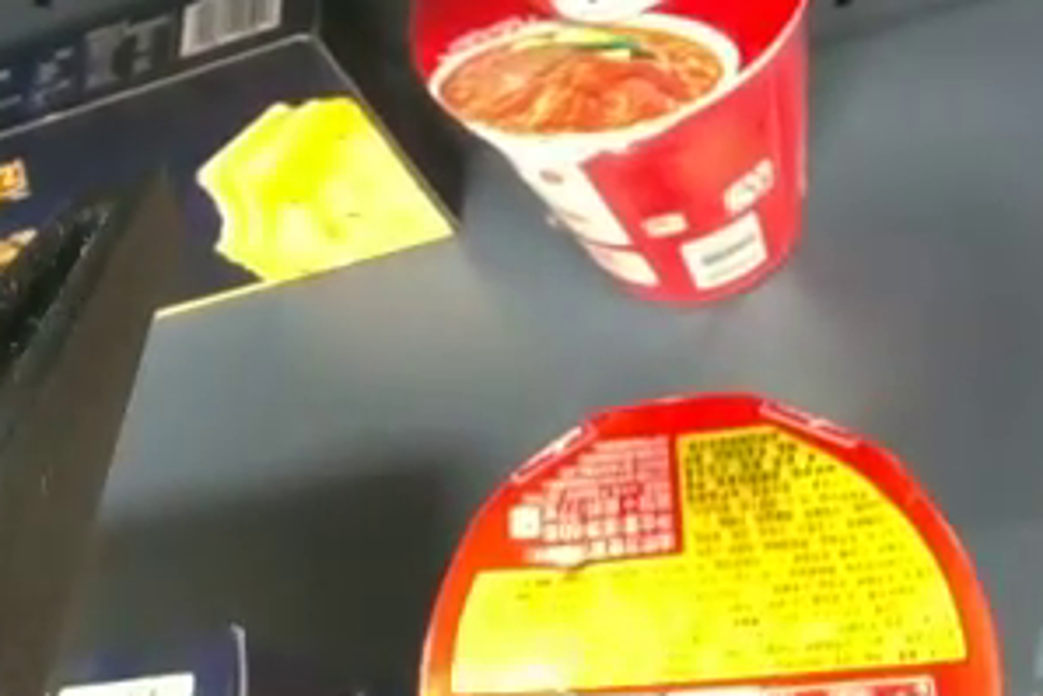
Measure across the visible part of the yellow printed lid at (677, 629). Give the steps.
Real size ~ 9.3 cm
Endpoints: (432, 629), (992, 629)
Size in the image = 992 - 432 = 560 px
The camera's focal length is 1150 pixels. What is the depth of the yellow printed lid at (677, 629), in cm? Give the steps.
Depth = focal length * real size / size in the image = 1150 * 9.3 / 560 = 19.1 cm
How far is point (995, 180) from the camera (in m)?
0.33
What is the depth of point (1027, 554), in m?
0.28
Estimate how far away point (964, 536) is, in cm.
28.6
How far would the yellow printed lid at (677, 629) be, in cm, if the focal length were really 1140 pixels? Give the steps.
Depth = focal length * real size / size in the image = 1140 * 9.3 / 560 = 18.9 cm
